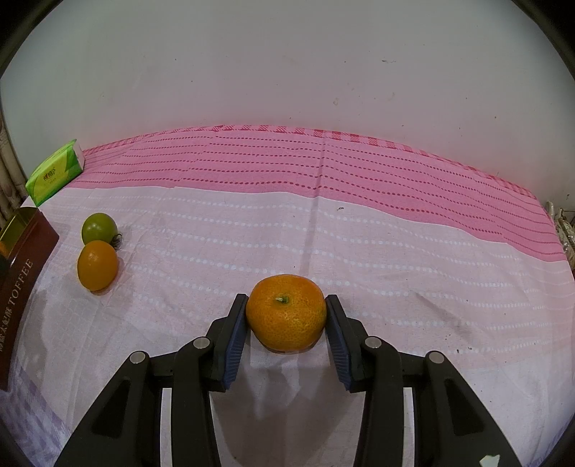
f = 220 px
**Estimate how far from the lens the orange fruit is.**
11.4 cm

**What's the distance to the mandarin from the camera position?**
9.4 cm

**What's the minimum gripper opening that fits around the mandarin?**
3.9 cm

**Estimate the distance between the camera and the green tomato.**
13.2 cm

